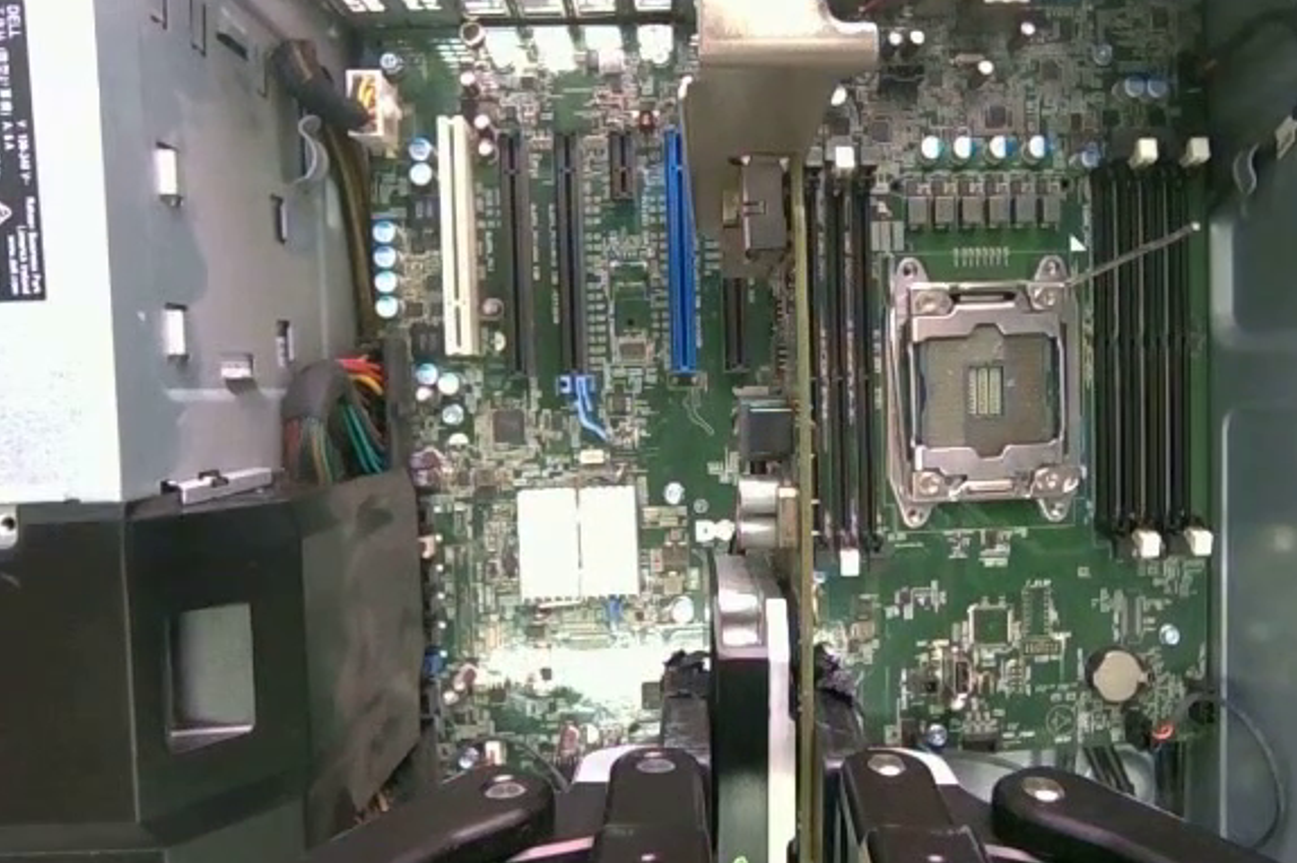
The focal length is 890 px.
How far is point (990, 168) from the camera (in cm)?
34.0
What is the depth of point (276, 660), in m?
0.216
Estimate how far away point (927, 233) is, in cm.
34.1
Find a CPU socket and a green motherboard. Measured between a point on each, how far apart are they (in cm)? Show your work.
CPU socket: pixel (981, 362), depth ≈ 34.1 cm
Green motherboard: pixel (968, 615), depth ≈ 34.8 cm
Difference in the image plane ≈ 9.9 cm
Depth difference = 34.8 - 34.1 = 0.7 cm
Total distance = √(difference in the image plane² + depth difference²) = √(9.9² + 0.7²) = 9.9 cm
